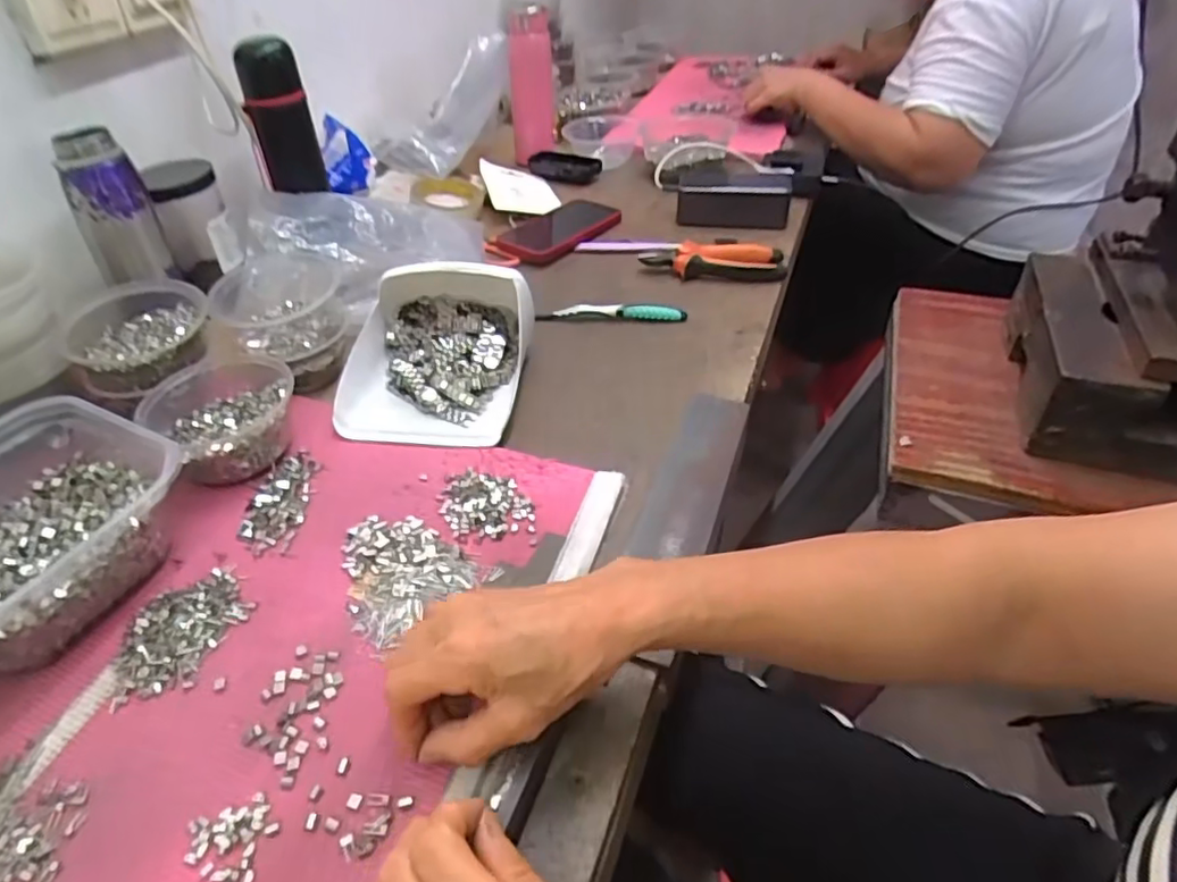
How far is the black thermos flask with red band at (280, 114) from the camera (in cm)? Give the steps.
Opposite edges: (256, 35), (298, 194)
True size parallel to the image plane ≈ 18.6 cm
Size in the image = √((298 - 256)² + (194 - 35)²) = 164 px
Focal length ≈ 680 px
Depth = focal length × true size / size in the image = 680 × 18.6 / 164 = 77.1 cm
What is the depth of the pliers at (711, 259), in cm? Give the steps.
Opposite edges: (638, 261), (785, 265)
True size parallel to the image plane ≈ 16.3 cm
Size in the image = √((785 - 638)² + (265 - 261)²) = 147 px
Depth = focal length × true size / size in the image = 680 × 16.3 / 147 = 75.4 cm
